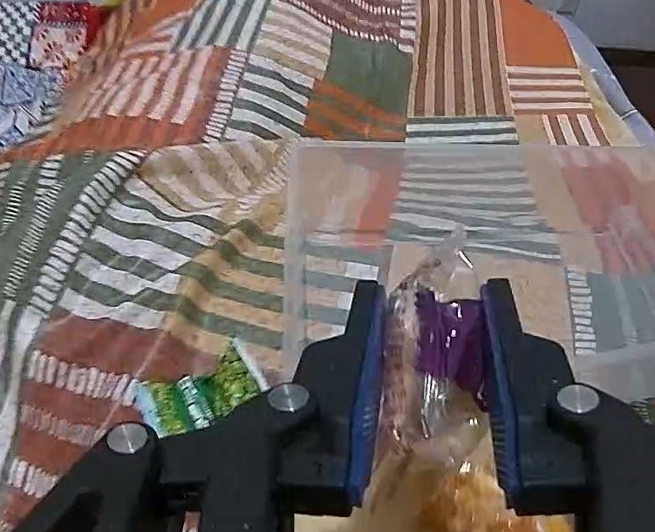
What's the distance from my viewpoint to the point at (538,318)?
0.31 m, roughly.
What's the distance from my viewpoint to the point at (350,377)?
0.09 m, roughly.
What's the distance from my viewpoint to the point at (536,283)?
0.33 m, roughly.
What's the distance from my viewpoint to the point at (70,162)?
0.35 m, roughly.
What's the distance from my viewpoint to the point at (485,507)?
0.19 m, roughly.
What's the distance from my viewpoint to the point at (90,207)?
0.33 m, roughly.
